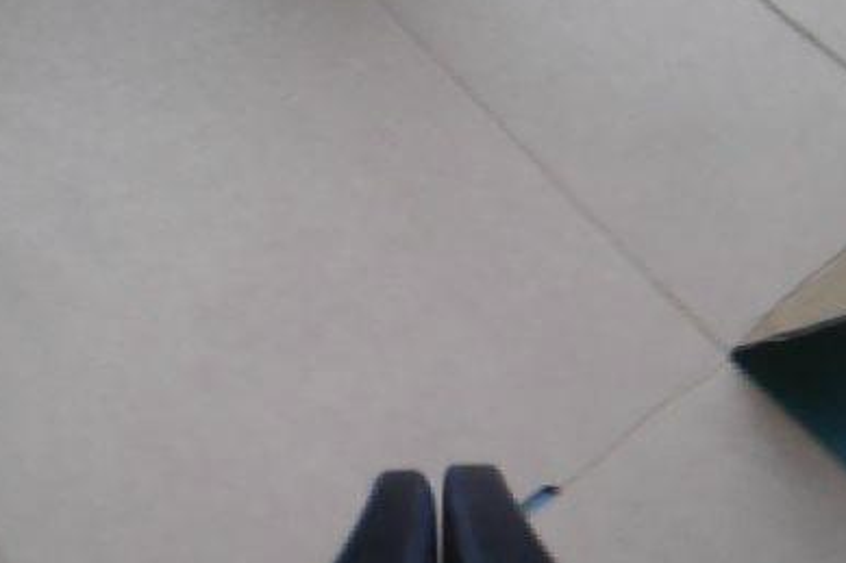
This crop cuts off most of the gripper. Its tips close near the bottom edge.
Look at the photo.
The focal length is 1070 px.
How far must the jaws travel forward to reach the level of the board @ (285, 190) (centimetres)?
17.4 centimetres.

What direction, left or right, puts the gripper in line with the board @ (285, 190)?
Left.

